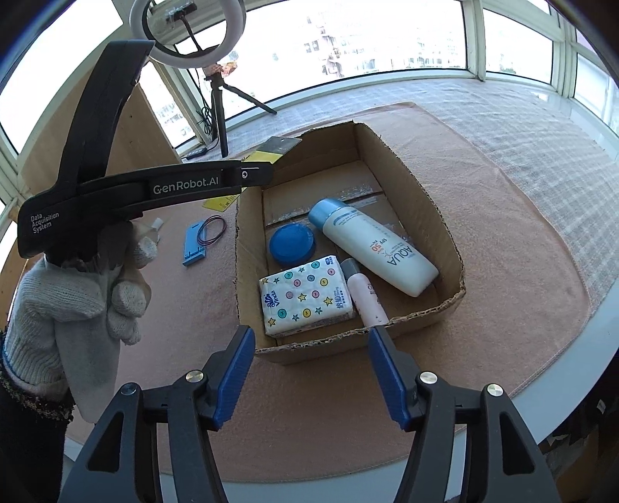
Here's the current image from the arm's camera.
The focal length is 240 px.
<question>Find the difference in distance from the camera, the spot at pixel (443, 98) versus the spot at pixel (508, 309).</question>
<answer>23.1cm.</answer>
